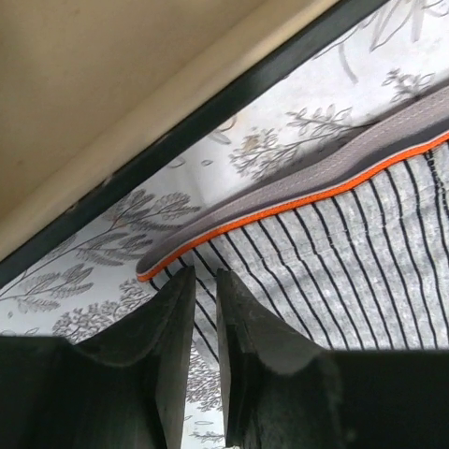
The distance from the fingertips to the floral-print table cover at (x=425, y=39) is 10.5 centimetres.
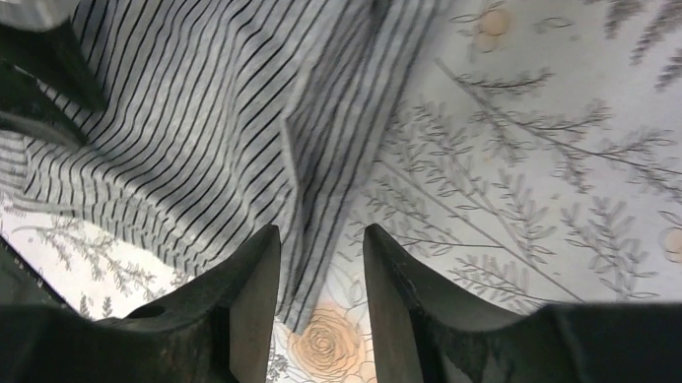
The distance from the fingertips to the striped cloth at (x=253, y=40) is 9.3 centimetres.
